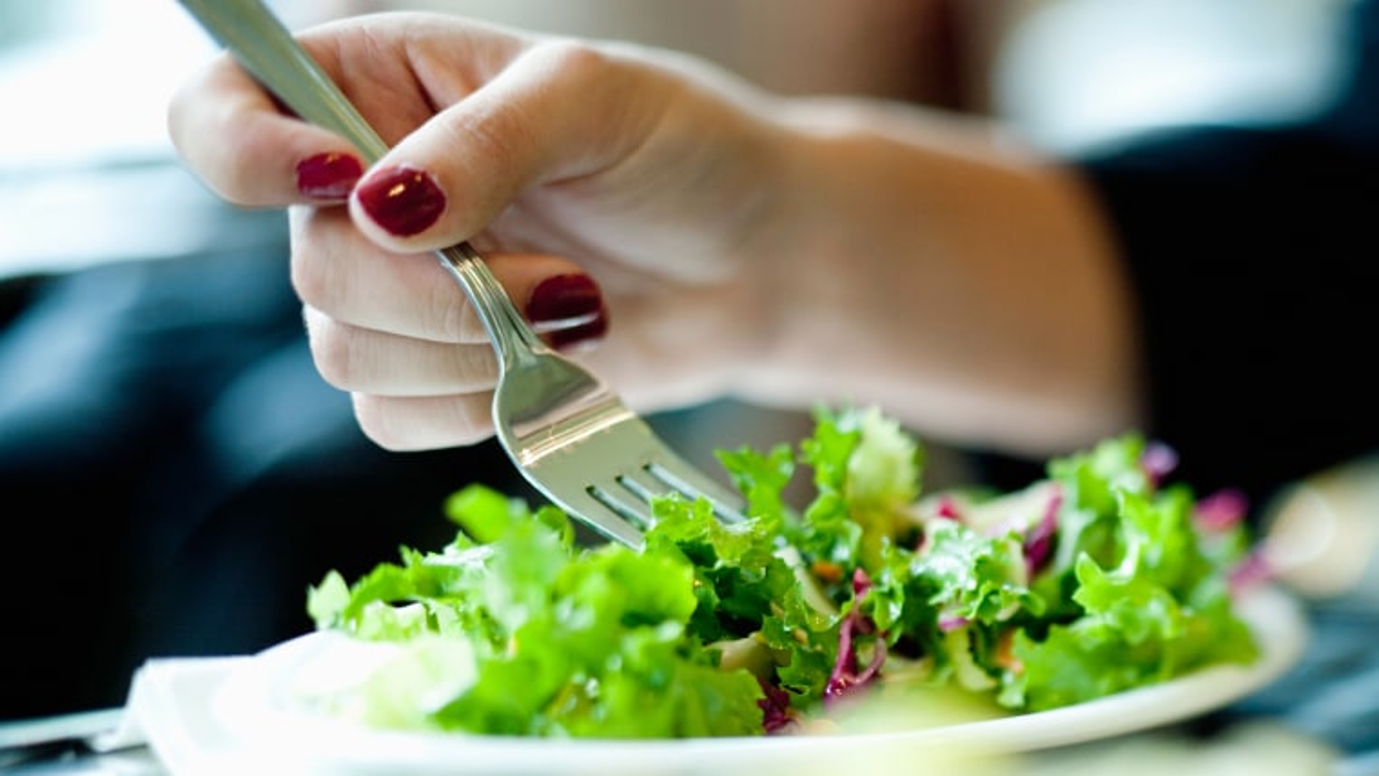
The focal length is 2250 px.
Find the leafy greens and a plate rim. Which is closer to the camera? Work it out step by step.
Leafy greens: at (795, 597), depth ≈ 44.2 cm
Plate rim: at (746, 749), depth ≈ 37.5 cm
Depths: 37.5 < 44.2
Answer: plate rim
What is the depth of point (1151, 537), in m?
0.508
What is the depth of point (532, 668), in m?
0.379
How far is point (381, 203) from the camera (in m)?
0.456
